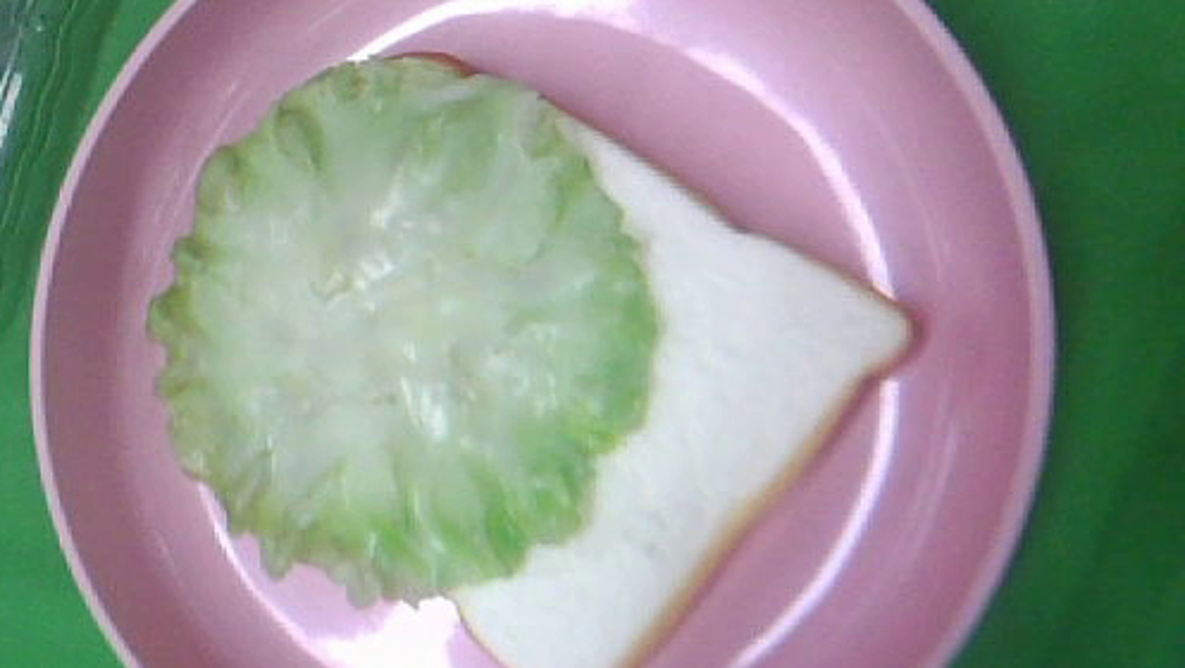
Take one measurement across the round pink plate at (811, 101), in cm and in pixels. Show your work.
Physical span ≈ 20.6 cm
Opposite edges: (34, 423), (1045, 423)
Span in pixels = 1045 − 34 = 1011 px
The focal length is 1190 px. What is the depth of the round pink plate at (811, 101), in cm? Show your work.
Distance = focal length × physical span ÷ span in pixels = 1190 × 20.6 ÷ 1011 = 24.2 cm
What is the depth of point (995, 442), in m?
0.22
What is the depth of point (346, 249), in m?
0.26
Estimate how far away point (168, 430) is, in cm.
28.0
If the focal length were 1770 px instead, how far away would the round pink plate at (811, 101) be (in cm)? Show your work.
Distance = focal length × physical span ÷ span in pixels = 1770 × 20.6 ÷ 1011 = 36.1 cm
